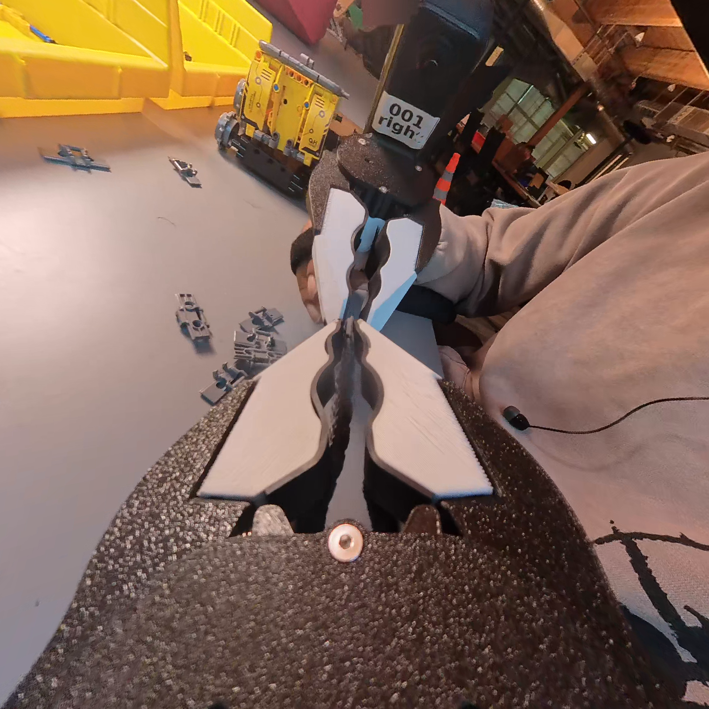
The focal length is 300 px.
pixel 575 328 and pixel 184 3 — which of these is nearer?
pixel 575 328

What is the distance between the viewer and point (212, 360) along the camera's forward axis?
194 millimetres

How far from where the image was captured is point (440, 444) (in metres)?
0.075

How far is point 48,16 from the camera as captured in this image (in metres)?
0.273

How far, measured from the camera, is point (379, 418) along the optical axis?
0.083 metres

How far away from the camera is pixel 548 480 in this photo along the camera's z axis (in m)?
0.068

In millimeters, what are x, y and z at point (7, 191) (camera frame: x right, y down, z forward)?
(-213, -100, 183)

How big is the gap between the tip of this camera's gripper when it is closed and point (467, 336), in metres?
0.439

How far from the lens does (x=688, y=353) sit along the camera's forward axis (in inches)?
7.40

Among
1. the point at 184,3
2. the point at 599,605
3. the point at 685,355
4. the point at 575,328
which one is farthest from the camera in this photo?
the point at 184,3

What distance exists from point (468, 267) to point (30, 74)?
1.305ft

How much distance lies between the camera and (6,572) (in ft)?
0.344

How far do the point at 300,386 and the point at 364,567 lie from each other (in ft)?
0.178

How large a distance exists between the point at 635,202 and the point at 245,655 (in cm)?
41.4

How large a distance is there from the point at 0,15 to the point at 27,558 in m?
0.446

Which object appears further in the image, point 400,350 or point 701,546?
point 701,546

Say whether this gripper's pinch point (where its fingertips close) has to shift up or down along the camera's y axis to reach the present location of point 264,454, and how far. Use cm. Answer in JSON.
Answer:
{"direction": "down", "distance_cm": 3.9}

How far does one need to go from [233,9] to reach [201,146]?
0.247m

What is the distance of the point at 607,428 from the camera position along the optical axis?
0.202 metres

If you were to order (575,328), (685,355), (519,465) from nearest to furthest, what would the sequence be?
(519,465), (685,355), (575,328)

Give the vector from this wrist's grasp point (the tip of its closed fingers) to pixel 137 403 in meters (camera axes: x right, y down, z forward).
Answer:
(-0.114, 0.040, 0.004)

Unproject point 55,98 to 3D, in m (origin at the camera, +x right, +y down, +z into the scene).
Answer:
(-0.212, -0.182, 0.211)

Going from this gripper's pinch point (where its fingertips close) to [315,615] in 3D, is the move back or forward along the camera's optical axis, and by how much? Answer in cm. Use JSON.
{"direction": "back", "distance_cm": 10.9}

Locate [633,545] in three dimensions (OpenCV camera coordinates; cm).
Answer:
(15.6, 10.7, 16.7)

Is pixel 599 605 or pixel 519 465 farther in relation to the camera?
pixel 519 465

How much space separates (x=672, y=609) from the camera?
0.148 m

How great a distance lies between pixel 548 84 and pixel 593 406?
7.135 meters
